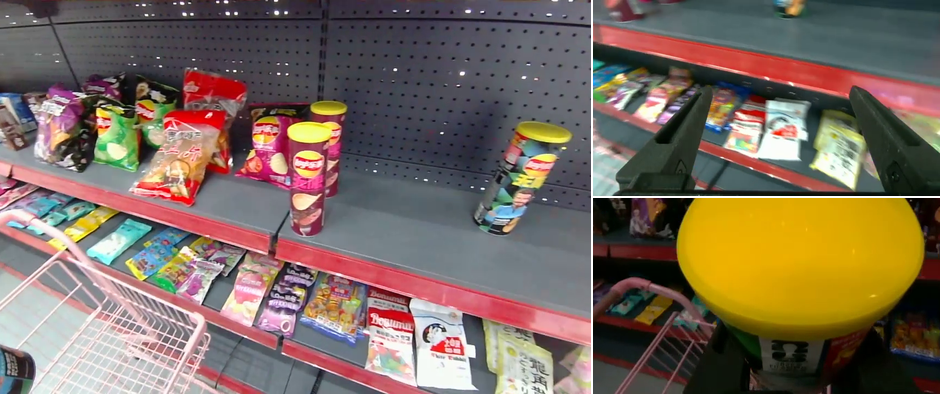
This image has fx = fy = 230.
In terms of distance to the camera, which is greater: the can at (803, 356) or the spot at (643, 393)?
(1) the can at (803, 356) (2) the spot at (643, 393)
(2)
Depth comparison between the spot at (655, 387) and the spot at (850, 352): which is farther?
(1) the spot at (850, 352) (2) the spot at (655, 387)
(2)
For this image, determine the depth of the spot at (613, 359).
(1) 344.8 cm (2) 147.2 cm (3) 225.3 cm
(2)
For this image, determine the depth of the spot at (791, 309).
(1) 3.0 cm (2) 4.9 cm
(2)
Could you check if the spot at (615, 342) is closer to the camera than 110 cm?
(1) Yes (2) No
(2)
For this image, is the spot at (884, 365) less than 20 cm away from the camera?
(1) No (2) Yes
(2)
